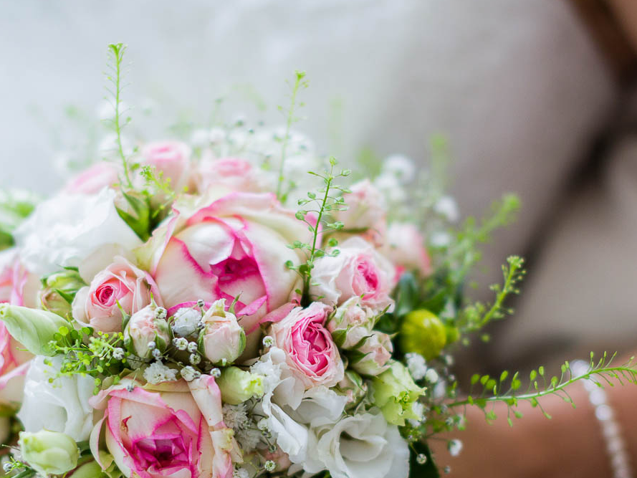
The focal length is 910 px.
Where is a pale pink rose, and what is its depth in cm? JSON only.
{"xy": [229, 257], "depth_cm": 33.7}
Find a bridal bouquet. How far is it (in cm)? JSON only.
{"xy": [210, 391], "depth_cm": 32.0}
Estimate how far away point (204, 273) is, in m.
0.34
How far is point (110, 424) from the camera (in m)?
0.32
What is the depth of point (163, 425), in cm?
31.7
